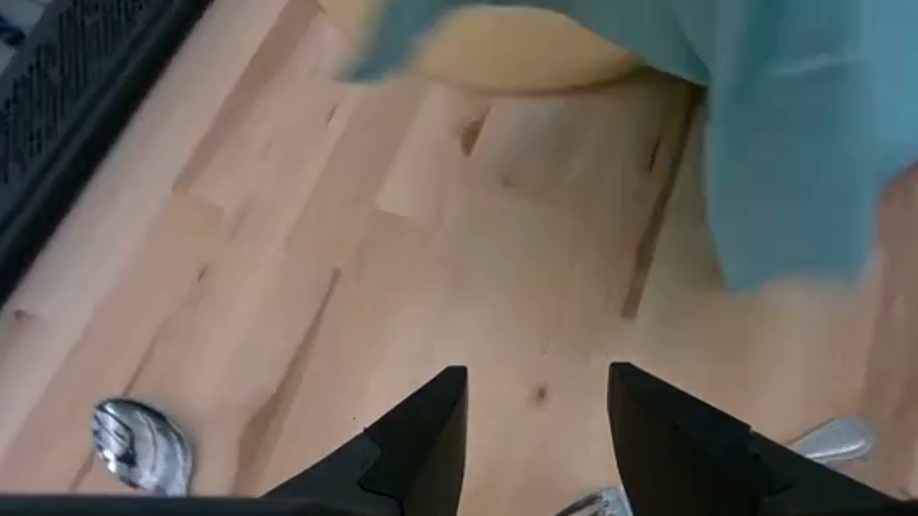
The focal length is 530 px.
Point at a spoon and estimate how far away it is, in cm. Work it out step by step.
Pixel: (139, 446)
Opposite edges: (93, 423), (190, 471)
Apparent size = sqrt((190 - 93)**2 + (471 - 423)**2) = 108 px
Physical size ~ 5.3 cm
Depth = focal length * physical size / apparent size = 530 * 5.3 / 108 = 26.0 cm
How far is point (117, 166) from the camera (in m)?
0.347
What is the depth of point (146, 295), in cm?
31.9
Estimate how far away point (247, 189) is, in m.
0.341
